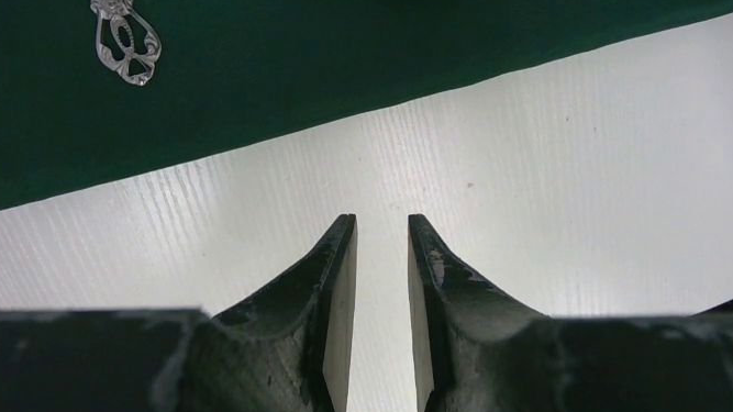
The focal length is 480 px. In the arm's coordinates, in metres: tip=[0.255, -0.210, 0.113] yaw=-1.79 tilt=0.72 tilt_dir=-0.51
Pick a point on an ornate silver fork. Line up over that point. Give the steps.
Ornate silver fork: at (113, 9)
Where the gripper would land: (335, 162)
Offset right in the image ≈ -0.094 m
Offset up in the image ≈ 0.073 m
Image right, in the arm's axes = (cos(yaw), sin(yaw)) = (cos(-1.79), sin(-1.79)) = (-0.217, -0.976)
Image up, in the arm's axes = (-sin(yaw), cos(yaw)) = (0.976, -0.217)
Move = offset right × image right + offset up × image up = -0.094 × (-0.217, -0.976) + 0.073 × (0.976, -0.217) = (0.092, 0.076) m
Target = tip + move = (0.255, -0.210) + (0.092, 0.076) = (0.347, -0.134) m
Length of the move = √(0.092² + 0.076²) = 0.119 m
Lined up before moving (within 0.02 m)? 0.119 ≥ 0.02, so no
